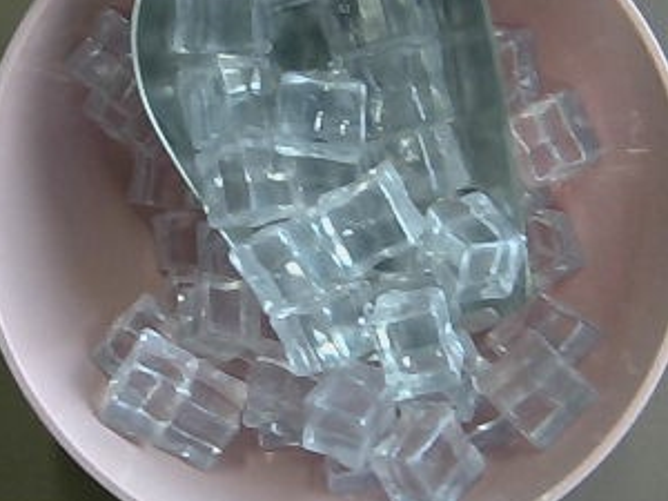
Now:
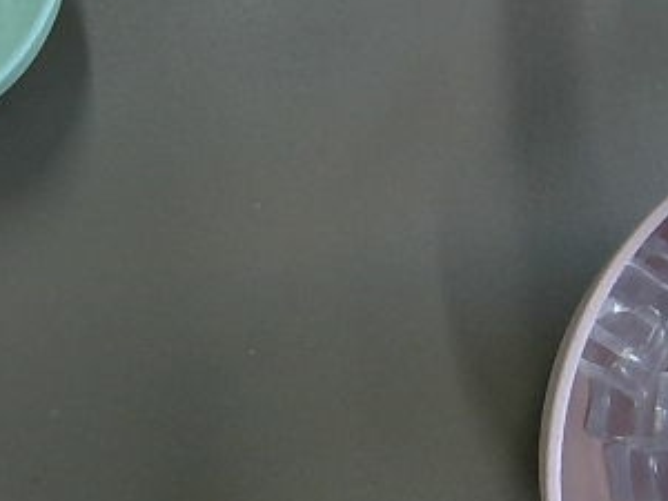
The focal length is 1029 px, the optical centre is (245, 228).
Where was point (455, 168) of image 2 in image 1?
out of view
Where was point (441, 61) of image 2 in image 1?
out of view
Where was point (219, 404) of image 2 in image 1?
out of view
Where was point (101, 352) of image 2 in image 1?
out of view
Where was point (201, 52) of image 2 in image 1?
out of view
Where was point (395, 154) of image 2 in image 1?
out of view
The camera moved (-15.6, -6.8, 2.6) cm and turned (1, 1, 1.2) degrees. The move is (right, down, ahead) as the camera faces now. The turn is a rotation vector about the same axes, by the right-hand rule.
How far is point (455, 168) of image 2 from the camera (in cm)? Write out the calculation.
Same point in image 1: out of view, so can't triangulate
Depth by eye ≈ 36.3 cm
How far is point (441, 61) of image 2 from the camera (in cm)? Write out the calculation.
Same point in image 1: out of view, so can't triangulate
Depth by eye ≈ 36.7 cm
